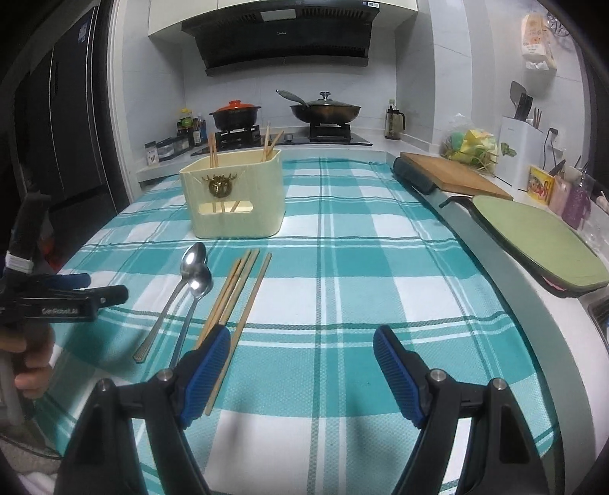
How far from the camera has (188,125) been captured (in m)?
1.036

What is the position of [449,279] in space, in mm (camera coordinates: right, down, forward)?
(205, 22, 276)

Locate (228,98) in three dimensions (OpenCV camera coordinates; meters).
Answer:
(-0.421, -0.958, 1.069)

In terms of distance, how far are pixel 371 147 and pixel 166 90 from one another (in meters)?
1.097

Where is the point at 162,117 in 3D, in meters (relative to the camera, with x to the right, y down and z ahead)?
(-0.710, -0.750, 0.877)

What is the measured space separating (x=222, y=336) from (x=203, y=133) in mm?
1410

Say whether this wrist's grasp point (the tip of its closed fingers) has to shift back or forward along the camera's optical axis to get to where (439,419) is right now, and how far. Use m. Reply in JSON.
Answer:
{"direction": "back", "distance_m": 0.078}

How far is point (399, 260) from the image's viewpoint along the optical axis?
31.6 centimetres

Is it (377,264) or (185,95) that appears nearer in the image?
(377,264)

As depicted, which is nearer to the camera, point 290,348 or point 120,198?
point 290,348

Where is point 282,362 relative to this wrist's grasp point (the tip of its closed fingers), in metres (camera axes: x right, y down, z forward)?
(-0.018, 0.055, 0.072)

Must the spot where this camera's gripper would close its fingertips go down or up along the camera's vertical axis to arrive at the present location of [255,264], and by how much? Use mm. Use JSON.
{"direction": "up", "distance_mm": 35}

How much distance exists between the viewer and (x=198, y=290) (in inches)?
10.76

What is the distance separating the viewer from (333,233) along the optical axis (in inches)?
14.95

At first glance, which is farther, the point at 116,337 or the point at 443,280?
the point at 443,280

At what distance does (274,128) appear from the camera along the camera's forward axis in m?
1.189

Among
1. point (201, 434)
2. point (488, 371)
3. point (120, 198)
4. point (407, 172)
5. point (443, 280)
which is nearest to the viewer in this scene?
point (201, 434)

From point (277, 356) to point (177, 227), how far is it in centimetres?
35.6

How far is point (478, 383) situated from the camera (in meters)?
0.155

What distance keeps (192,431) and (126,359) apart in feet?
0.391

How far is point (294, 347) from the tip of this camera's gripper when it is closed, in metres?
0.098

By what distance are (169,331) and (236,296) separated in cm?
9.2

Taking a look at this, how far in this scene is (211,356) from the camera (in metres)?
0.090

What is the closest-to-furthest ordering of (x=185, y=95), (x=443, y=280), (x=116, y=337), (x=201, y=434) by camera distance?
(x=201, y=434) < (x=116, y=337) < (x=443, y=280) < (x=185, y=95)

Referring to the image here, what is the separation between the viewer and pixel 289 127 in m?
1.178

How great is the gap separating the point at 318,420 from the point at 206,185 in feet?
1.107

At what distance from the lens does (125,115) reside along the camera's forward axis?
0.617m
